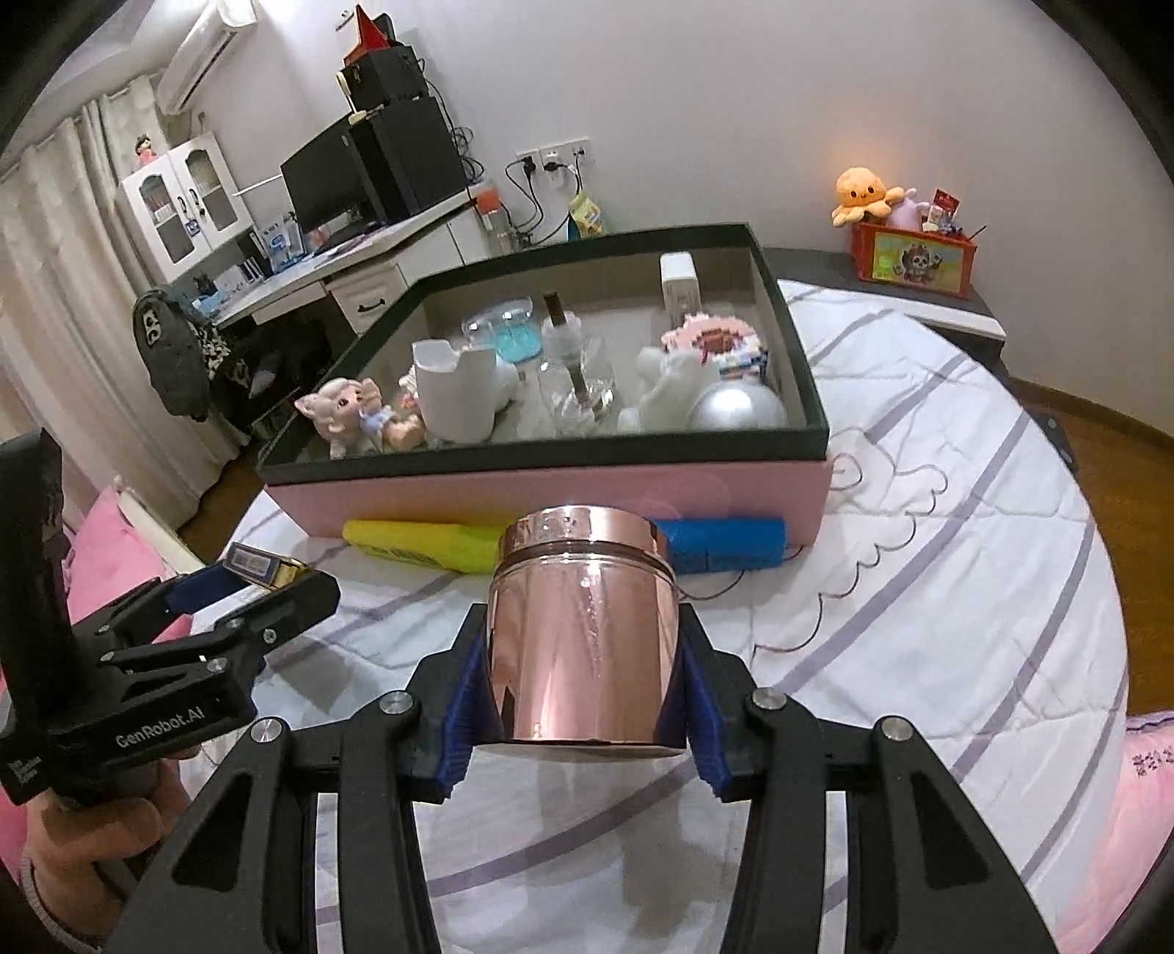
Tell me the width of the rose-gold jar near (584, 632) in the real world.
4.3cm
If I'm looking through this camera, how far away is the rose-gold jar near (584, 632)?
8.7cm
